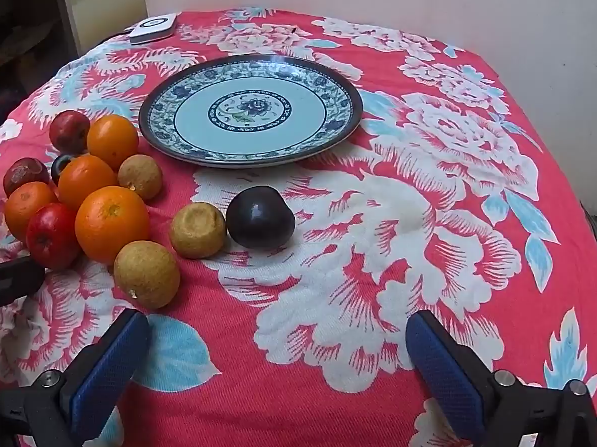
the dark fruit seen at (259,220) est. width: 2.5 cm
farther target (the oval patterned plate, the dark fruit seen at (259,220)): The oval patterned plate
